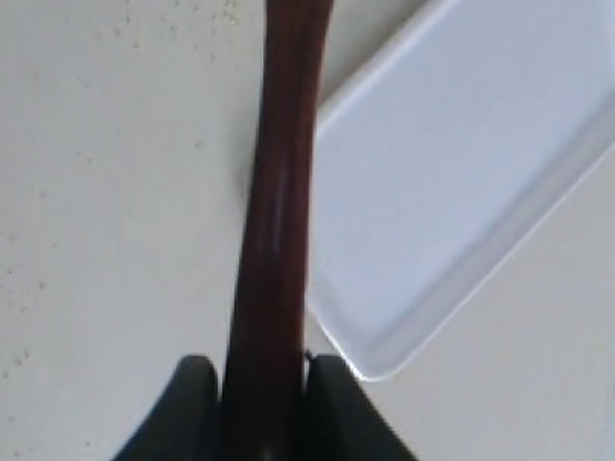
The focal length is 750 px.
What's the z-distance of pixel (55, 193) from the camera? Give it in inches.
11.1in.
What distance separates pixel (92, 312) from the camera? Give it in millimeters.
About 315mm.
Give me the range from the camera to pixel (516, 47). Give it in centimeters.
Roughly 41.5cm from the viewpoint.
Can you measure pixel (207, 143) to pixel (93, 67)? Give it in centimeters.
The distance is about 6.3cm.
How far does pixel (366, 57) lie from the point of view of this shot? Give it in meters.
Roughly 0.350m from the viewpoint.
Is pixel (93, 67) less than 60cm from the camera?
Yes
